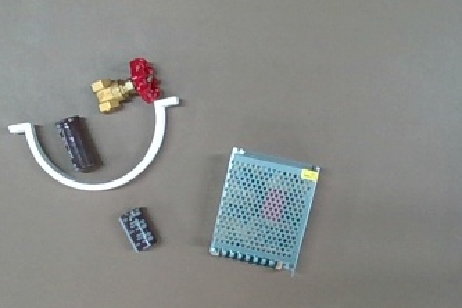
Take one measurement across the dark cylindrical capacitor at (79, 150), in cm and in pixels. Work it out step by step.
Physical size ≈ 6.3 cm
Edges: (68, 118), (87, 170)
Size in the image = √((87 - 68)² + (170 - 118)²) = 55 px
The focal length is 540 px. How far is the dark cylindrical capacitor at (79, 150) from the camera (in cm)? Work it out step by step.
Depth = focal length × physical size / size in the image = 540 × 6.3 / 55 = 61.9 cm
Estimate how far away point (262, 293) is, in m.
0.660
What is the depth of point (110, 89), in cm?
61.1
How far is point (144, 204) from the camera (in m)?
0.650
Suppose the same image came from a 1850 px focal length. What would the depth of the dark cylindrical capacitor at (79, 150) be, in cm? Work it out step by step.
Depth = focal length × physical size / size in the image = 1850 × 6.3 / 55 = 211.9 cm
